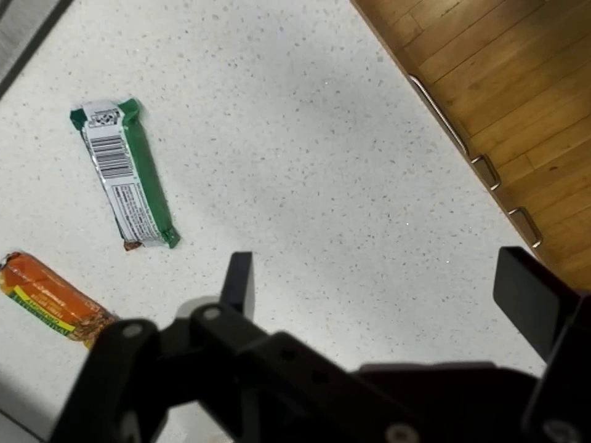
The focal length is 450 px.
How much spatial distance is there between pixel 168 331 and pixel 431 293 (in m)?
0.307

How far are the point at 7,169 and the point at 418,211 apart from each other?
1.148ft

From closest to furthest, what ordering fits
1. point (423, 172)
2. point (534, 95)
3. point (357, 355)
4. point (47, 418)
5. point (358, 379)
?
point (358, 379) → point (423, 172) → point (357, 355) → point (47, 418) → point (534, 95)

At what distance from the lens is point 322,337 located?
432 millimetres

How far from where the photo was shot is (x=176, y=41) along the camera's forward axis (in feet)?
1.028

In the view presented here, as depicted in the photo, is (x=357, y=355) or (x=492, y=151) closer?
(x=357, y=355)

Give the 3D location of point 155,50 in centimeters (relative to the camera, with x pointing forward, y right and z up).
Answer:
(31.8, -9.9, 12.1)

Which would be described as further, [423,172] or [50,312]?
[50,312]

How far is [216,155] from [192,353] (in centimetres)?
25.7

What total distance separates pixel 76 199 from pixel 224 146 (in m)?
0.151

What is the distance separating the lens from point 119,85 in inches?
13.20

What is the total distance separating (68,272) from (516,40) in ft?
3.177

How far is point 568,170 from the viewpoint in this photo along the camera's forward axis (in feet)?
3.517

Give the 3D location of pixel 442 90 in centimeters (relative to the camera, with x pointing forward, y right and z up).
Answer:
(104.8, 34.0, 30.4)

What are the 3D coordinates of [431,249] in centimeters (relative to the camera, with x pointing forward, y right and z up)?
(36.2, 10.9, -2.2)

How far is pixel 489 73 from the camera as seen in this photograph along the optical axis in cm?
100.9

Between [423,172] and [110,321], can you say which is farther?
[110,321]

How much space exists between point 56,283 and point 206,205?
187mm

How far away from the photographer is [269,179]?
0.355 metres

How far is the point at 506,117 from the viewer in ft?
3.432

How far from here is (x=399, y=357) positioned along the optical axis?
0.428 m

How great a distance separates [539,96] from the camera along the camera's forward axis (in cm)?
100.9

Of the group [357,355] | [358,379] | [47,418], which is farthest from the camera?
[47,418]
